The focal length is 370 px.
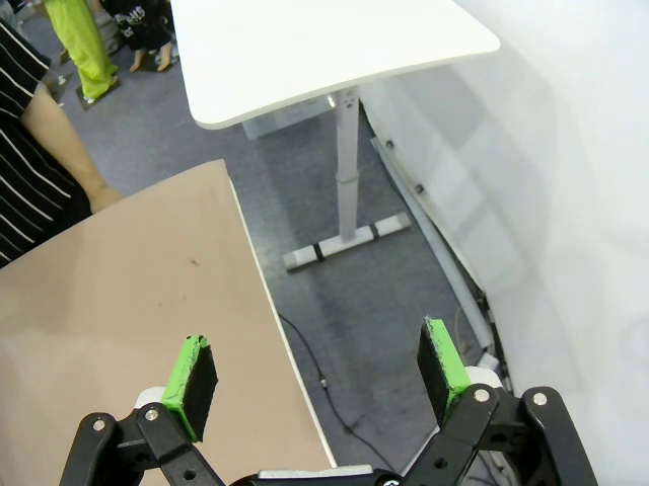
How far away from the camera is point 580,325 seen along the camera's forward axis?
76.7 cm

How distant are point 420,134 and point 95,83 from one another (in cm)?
201.2

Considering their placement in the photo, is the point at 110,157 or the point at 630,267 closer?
the point at 630,267

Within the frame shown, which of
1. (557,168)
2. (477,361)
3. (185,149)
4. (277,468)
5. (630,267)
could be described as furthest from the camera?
(185,149)

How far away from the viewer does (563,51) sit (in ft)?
1.780

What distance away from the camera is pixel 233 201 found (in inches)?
18.11

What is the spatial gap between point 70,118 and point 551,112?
8.356ft

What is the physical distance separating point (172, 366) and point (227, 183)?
0.243 m

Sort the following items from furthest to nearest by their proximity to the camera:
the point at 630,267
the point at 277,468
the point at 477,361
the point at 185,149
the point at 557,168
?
the point at 185,149, the point at 477,361, the point at 557,168, the point at 630,267, the point at 277,468

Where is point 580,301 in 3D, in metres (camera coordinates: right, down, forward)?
(0.630, 0.127, 0.748)

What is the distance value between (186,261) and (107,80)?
2191 mm

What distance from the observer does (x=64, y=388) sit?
36.7cm

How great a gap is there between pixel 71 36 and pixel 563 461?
2415 millimetres

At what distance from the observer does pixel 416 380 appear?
119.9 centimetres

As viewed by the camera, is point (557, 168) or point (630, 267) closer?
point (630, 267)

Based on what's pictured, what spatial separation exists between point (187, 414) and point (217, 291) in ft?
1.081

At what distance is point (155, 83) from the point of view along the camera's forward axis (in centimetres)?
193.0

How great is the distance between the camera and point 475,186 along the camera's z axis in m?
1.060

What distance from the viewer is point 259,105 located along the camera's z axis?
527 mm

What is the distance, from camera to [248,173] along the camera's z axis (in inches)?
62.28

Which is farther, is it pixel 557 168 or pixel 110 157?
pixel 110 157

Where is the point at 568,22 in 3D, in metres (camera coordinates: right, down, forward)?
(0.468, -0.437, 0.495)

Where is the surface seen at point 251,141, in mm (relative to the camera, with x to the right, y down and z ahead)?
(-345, -512, 1659)
